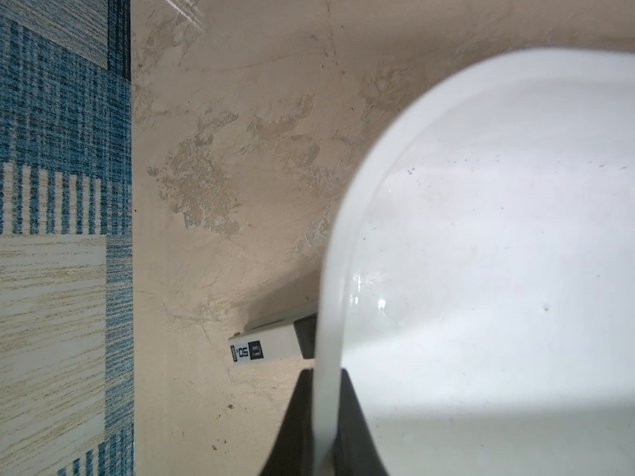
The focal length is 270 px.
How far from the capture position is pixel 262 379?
264 mm

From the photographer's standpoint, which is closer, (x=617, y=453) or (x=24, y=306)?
(x=617, y=453)

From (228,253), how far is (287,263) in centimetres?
6.9

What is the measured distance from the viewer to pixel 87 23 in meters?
0.36

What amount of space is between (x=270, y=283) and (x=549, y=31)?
0.28 meters

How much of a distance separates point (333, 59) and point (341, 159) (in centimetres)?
8.3

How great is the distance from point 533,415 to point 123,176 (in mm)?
494

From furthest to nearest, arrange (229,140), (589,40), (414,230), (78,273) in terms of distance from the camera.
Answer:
1. (78,273)
2. (229,140)
3. (589,40)
4. (414,230)

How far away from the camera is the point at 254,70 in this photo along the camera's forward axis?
26.3 centimetres

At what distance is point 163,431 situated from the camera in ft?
1.05

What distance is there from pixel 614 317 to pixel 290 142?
0.24m

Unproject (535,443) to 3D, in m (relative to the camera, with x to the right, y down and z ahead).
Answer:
(0.108, 0.095, 0.130)

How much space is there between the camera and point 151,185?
0.32 meters

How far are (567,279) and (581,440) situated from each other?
0.256ft

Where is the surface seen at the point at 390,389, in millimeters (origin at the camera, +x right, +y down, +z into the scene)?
(36, 69, 131)

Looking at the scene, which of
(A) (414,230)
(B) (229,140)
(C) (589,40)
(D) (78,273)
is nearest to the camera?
(A) (414,230)

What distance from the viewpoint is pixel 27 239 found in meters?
0.30

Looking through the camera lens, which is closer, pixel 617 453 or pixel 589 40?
pixel 617 453

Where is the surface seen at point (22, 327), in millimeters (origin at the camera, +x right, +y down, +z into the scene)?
(-315, 89, 300)

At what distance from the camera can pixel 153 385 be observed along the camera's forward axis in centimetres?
32.7

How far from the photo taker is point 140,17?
328 millimetres

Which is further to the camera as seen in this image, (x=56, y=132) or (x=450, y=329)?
(x=56, y=132)

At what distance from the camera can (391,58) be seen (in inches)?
8.34
